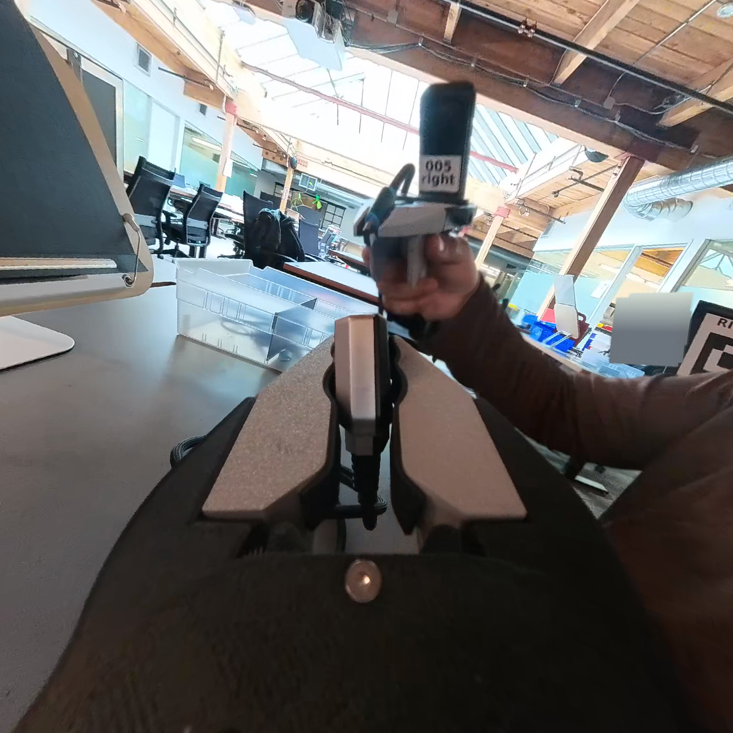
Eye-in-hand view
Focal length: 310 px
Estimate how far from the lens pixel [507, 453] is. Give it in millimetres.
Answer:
76
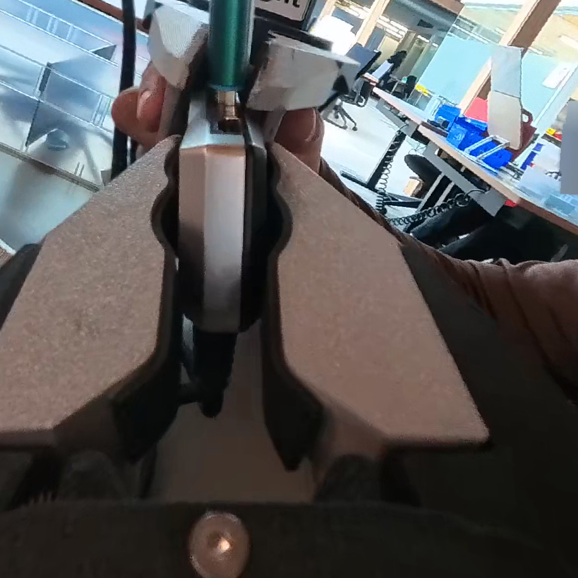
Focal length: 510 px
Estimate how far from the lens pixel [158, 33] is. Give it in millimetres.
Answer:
142
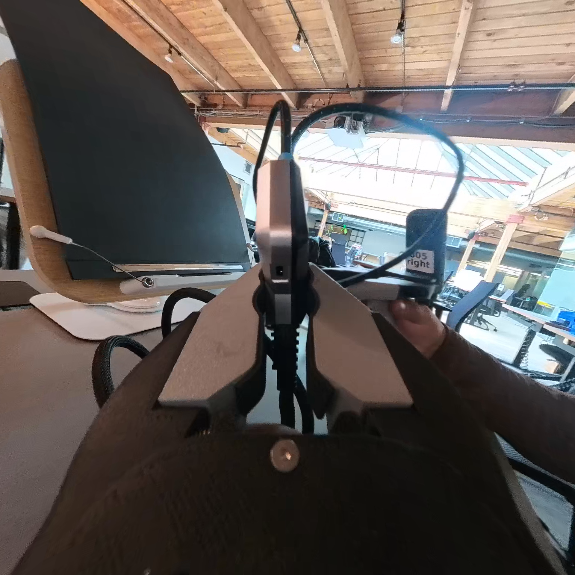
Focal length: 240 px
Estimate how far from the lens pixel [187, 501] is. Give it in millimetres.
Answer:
44
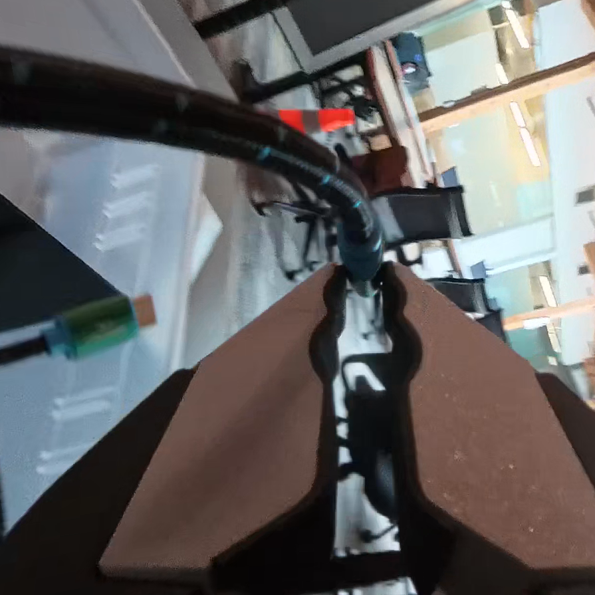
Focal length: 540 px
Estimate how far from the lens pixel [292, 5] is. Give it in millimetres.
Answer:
746
